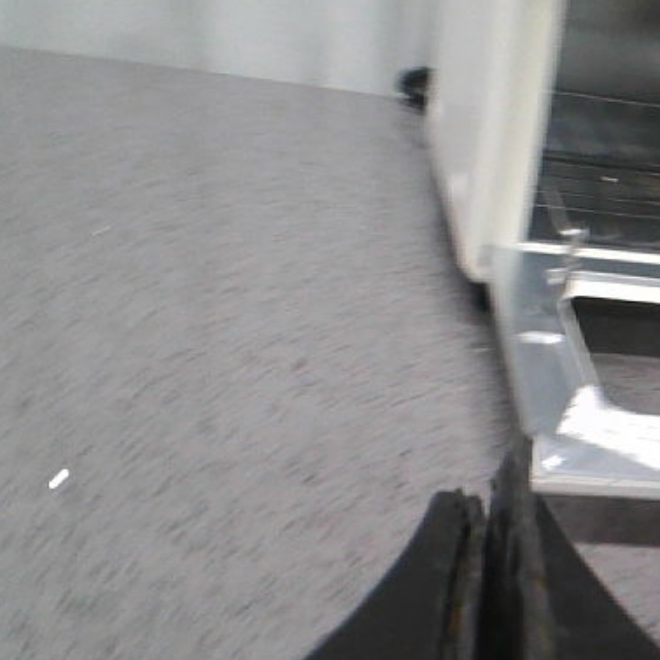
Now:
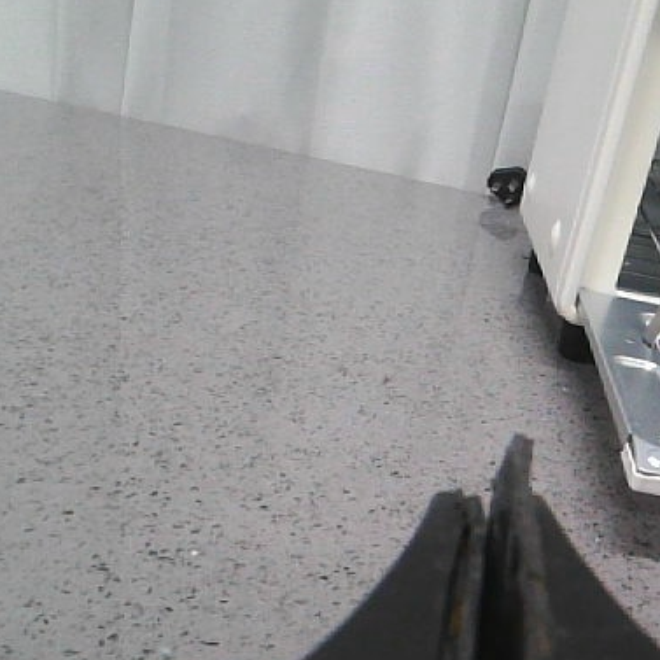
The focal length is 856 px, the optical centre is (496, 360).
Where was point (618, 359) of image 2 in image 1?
[522, 337]
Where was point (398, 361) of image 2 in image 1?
[310, 340]
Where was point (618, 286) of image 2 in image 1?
[524, 238]
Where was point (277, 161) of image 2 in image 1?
[171, 85]
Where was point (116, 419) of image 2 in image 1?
[20, 459]
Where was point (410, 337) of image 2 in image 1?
[322, 306]
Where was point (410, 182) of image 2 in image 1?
[317, 94]
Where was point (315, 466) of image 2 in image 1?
[229, 487]
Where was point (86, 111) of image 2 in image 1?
out of view
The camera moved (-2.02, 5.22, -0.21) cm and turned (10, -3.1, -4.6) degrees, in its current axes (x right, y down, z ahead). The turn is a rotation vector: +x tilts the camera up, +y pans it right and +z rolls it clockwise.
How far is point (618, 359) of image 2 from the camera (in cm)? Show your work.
In image 1: (522, 337)
Lens distortion: small
Without the rotation = (522, 337) rotated by (-10, 3.1, 4.6) degrees = (565, 491)
Disparity in y = 491 - 359 = 132 px
Pixels from centre = 491 - 360 = 131 px
Depth = (focal length * move down - pixels from centre * move ahead) / disparity = (856 * 5.22 - 131 * (-0.21)) / 132 = (4468.32 - (-27.51)) / 132 = 4495.83 / 132 = 34.1 cm
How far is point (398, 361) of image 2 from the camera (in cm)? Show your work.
In image 1: (310, 340)
Lens distortion: small
Without the rotation = (310, 340) rotated by (-10, 3.1, 4.6) degrees = (353, 477)
Disparity in y = 477 - 361 = 116 px
Pixels from centre = 477 - 360 = 117 px
Depth = (focal length * move down - pixels from centre * move ahead) / disparity = (856 * 5.22 - 117 * (-0.21)) / 116 = (4468.32 - (-24.57)) / 116 = 4492.89 / 116 = 38.7 cm
